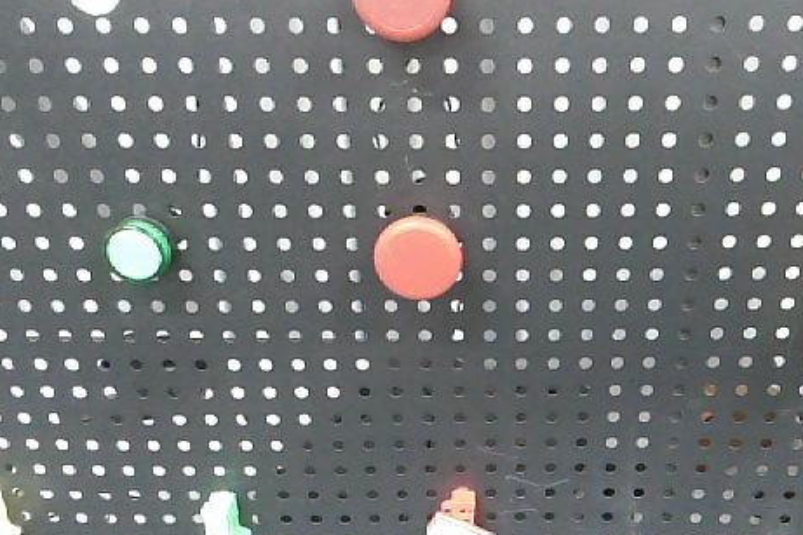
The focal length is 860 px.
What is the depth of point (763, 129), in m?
0.374
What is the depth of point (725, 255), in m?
0.399
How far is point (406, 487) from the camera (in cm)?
45.6
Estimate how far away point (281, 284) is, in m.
0.404
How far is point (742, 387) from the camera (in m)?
0.430
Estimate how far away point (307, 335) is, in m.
0.416
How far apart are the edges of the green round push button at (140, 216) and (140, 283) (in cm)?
3.0
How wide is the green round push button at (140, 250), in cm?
3.2
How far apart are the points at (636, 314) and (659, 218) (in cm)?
4.8
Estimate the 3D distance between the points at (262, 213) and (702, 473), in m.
0.257
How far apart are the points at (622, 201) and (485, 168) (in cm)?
6.4
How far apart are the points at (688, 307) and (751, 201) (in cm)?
5.7
